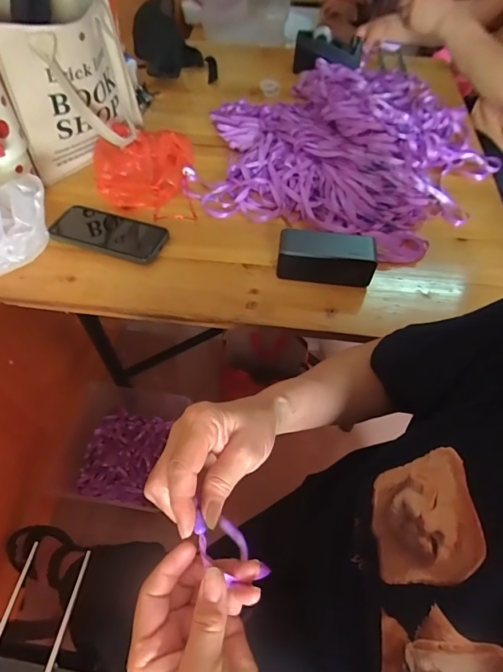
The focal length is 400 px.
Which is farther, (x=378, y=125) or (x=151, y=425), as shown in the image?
(x=151, y=425)

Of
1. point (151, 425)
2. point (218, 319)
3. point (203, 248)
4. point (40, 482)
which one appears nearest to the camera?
point (218, 319)

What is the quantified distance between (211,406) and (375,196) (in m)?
0.483

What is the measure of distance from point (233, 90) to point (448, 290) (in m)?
0.651

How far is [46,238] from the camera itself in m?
0.568

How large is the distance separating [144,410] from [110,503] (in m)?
0.281

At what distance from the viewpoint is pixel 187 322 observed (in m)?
0.537

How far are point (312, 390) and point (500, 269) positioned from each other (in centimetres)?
40.7

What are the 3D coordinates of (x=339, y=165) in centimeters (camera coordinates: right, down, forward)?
(14.2, -27.6, 64.8)

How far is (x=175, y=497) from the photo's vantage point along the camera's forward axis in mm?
275

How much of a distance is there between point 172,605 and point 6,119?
617mm

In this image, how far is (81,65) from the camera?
0.571 m

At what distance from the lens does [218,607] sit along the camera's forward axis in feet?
0.836

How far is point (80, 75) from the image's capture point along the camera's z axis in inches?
22.82

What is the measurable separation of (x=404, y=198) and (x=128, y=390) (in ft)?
2.836

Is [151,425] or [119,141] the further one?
[151,425]

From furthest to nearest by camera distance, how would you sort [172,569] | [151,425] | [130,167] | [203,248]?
[151,425], [130,167], [203,248], [172,569]

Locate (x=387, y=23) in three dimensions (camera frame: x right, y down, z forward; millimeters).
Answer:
(346, -796, 1020)

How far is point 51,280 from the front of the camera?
1.822 feet

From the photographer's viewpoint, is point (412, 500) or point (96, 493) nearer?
point (412, 500)

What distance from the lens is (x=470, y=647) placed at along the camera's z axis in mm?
234

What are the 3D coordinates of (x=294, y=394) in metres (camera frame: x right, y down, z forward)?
(0.040, 0.055, 0.373)

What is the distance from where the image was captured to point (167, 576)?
272mm
